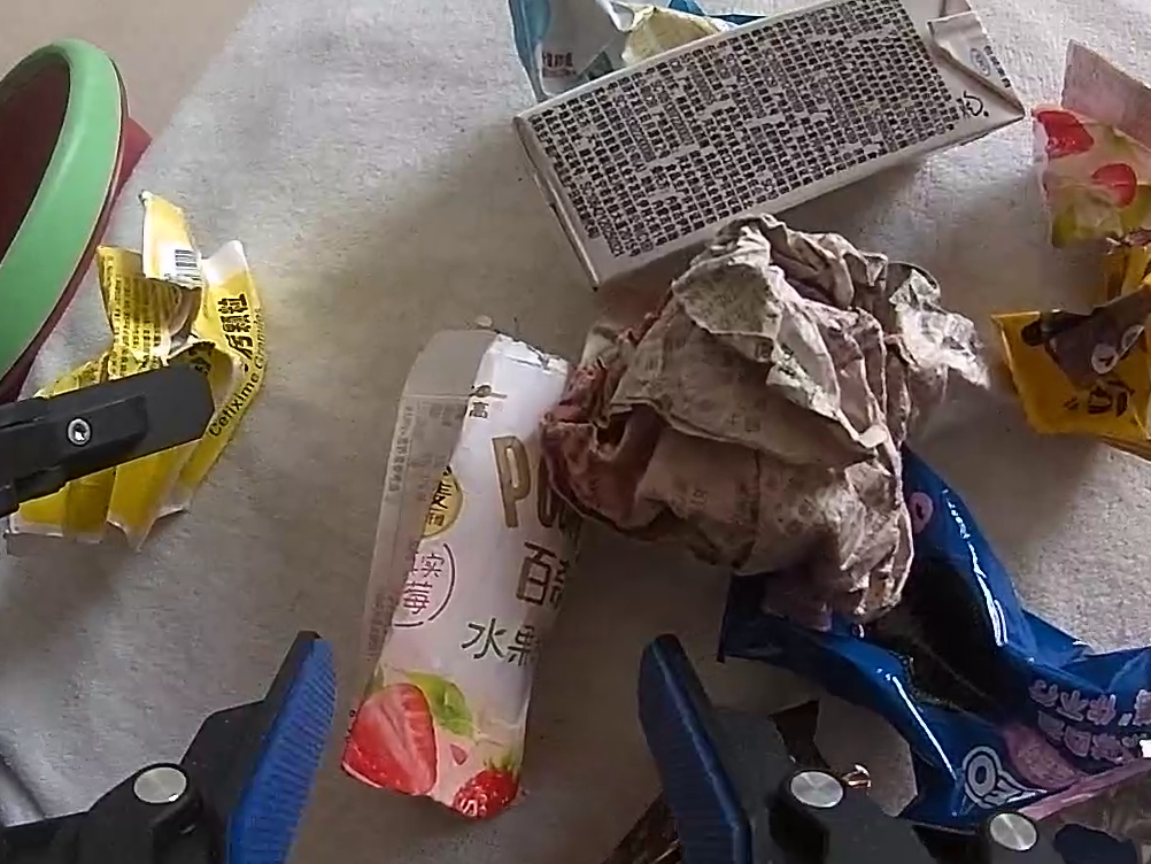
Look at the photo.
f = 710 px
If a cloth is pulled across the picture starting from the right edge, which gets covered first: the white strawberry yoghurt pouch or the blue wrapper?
the blue wrapper

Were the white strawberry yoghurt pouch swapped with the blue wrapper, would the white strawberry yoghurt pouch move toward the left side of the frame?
no

